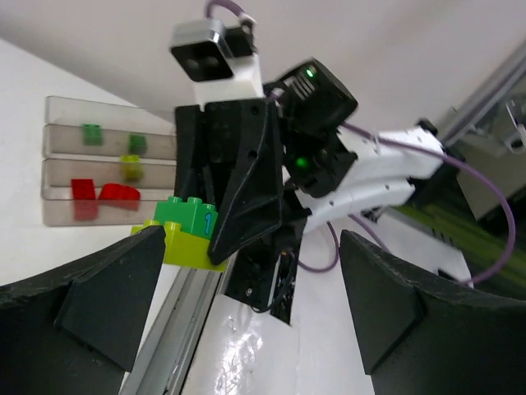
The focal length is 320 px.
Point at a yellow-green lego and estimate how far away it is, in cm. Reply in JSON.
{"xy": [130, 162], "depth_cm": 57.0}
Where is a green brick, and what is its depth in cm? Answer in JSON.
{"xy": [92, 132], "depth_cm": 53.8}
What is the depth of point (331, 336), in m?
0.53
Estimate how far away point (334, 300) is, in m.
0.58
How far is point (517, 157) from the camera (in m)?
2.79
